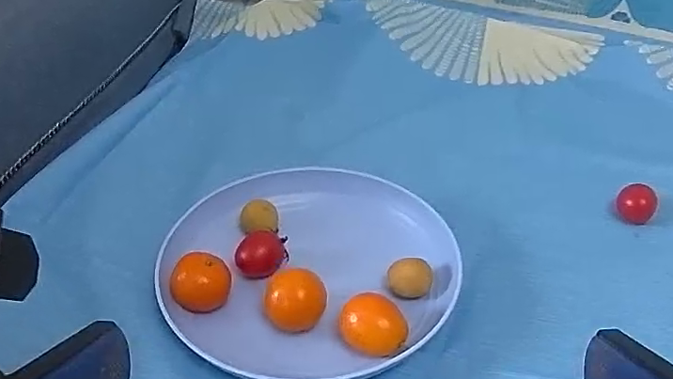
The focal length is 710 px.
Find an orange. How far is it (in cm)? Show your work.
Position in the image: (373, 326)
Endpoints: (340, 313), (407, 335)
Size in the image = sqrt((407 - 340)^2 + (335 - 313)^2) = 71 px
Actual size ≈ 4.1 cm
Depth = focal length * actual size / size in the image = 710 * 4.1 / 71 = 41.0 cm
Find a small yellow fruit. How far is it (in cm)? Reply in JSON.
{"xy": [410, 280], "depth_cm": 44.0}
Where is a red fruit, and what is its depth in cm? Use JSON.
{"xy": [263, 250], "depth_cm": 45.3}
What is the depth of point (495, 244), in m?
0.49
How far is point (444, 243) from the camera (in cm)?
46.4
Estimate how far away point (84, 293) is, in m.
0.44
